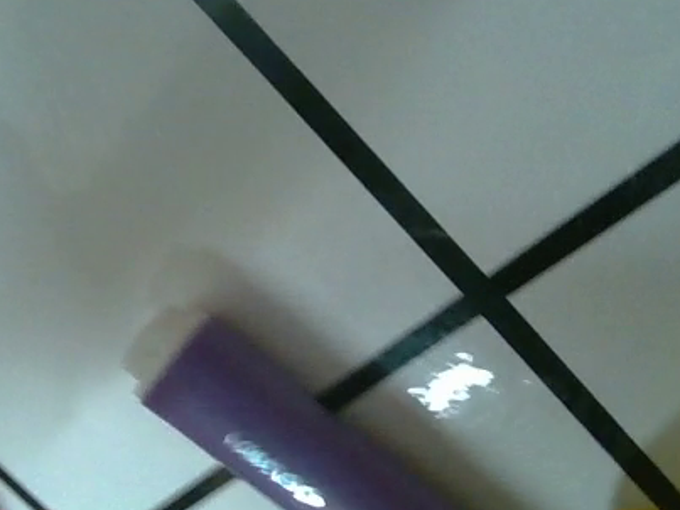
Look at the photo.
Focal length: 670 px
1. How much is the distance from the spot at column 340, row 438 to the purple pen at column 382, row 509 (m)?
0.012 m
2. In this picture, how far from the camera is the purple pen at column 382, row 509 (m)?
0.096 m
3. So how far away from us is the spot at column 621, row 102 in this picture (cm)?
7.5 cm
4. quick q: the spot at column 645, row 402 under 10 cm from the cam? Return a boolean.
true
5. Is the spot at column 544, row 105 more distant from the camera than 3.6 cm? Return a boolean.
true
